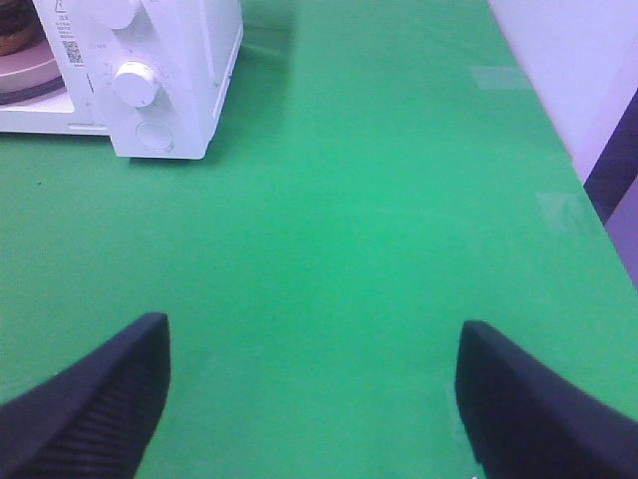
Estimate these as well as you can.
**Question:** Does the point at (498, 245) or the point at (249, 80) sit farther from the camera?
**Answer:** The point at (249, 80)

